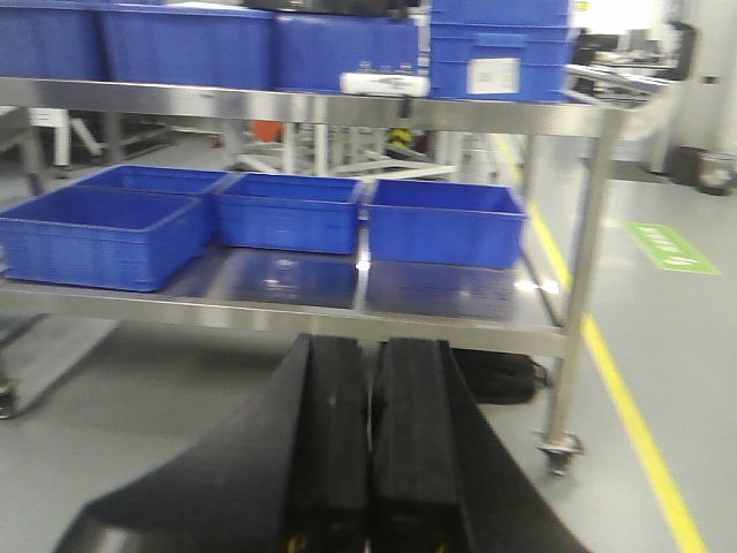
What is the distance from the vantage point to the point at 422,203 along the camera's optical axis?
186.7 cm

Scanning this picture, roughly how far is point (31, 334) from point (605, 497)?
1818 millimetres

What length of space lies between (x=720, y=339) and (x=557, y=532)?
7.777 feet

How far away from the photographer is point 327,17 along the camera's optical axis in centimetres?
123.9

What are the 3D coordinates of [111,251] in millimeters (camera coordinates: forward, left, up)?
(1356, 608, -1)

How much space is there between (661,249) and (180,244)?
2.478 meters

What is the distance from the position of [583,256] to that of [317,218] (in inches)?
30.02

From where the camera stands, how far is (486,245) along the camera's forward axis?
5.252 ft

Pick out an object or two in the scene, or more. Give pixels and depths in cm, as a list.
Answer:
- steel cart (347,313): 130.3 cm

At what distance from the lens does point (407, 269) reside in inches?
62.07

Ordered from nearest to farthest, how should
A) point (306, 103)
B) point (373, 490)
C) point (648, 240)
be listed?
point (373, 490) < point (306, 103) < point (648, 240)

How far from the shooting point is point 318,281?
1.472 meters

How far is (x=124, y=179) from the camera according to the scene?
1917 mm

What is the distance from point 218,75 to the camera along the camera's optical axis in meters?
1.216

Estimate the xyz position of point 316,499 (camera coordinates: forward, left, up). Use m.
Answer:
(0.071, 0.006, -0.031)

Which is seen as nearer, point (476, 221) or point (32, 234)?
point (32, 234)

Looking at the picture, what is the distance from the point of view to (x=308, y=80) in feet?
4.164

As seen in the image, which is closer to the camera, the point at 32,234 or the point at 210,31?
the point at 210,31
